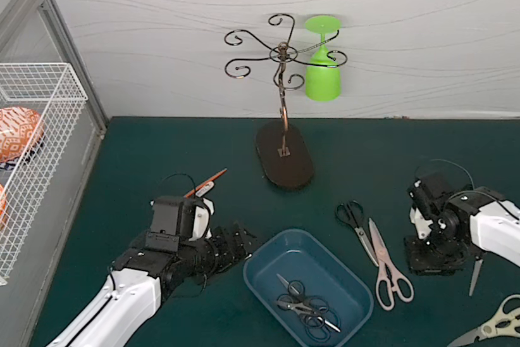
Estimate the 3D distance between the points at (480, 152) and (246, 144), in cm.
59.2
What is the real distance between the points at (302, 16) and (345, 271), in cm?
53.3
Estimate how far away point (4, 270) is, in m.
0.596
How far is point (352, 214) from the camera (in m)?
1.040
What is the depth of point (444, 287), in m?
0.936
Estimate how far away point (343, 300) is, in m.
0.915
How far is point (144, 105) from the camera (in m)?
1.222
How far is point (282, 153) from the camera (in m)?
1.146
